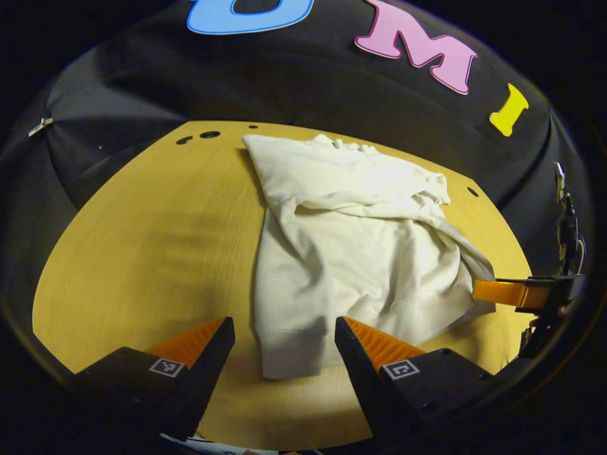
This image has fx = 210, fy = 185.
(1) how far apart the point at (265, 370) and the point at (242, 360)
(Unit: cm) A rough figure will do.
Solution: 2 cm
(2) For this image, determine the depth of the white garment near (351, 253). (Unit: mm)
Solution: 240 mm
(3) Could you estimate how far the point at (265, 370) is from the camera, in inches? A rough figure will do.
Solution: 5 in
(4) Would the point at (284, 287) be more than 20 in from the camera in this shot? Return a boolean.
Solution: False
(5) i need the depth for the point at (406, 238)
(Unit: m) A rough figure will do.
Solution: 0.26 m
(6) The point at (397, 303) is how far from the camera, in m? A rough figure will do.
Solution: 0.19 m
